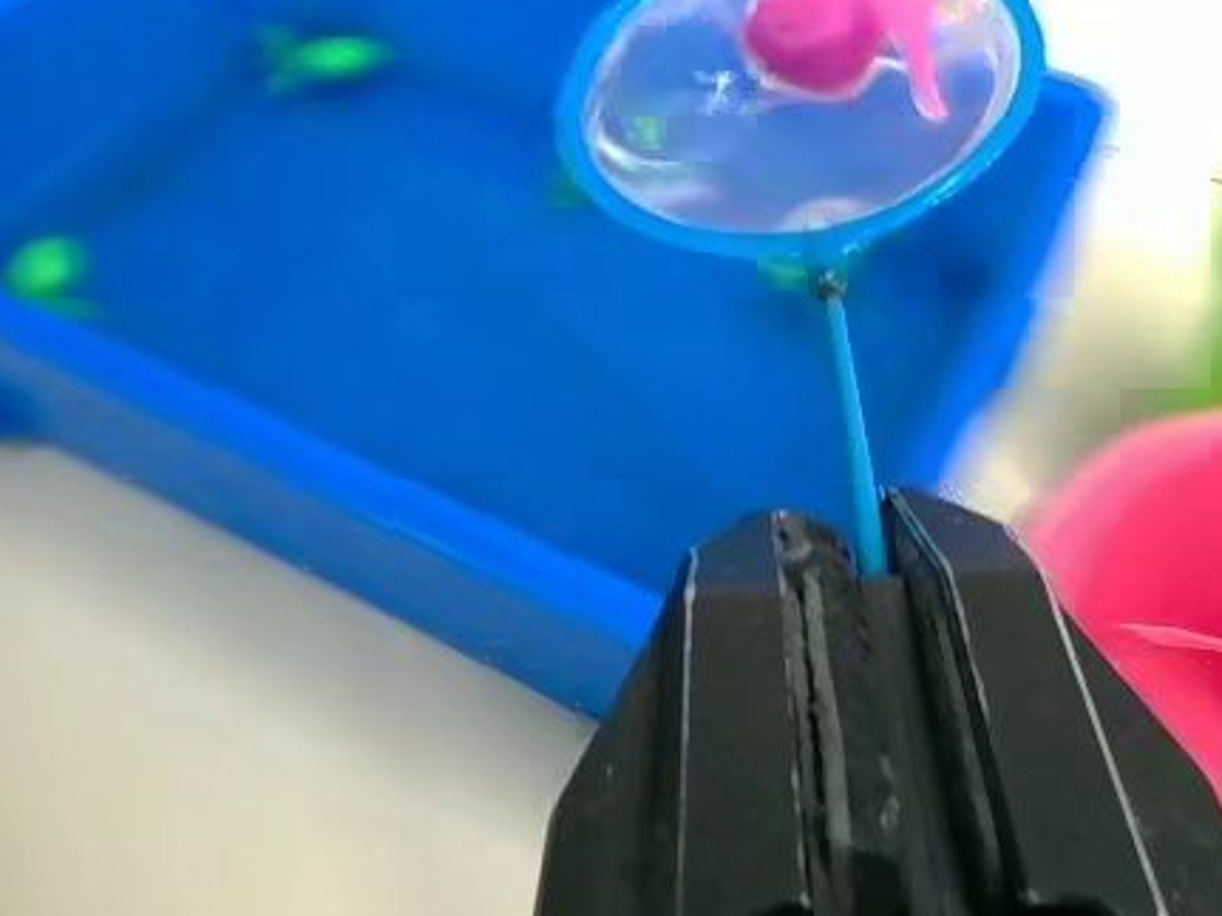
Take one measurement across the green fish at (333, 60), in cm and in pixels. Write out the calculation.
True size ≈ 4.1 cm
Edges: (267, 60), (389, 60)
Size in pixels = 389 - 267 = 122 px
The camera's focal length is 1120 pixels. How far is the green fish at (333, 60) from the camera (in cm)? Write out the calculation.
Depth = focal length · true size / size in pixels = 1120 · 4.1 / 122 = 37.6 cm
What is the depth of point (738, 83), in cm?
18.8
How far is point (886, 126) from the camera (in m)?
0.18
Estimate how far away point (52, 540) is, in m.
0.29
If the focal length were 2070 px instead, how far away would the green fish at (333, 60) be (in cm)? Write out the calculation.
Depth = focal length · true size / size in pixels = 2070 · 4.1 / 122 = 69.6 cm
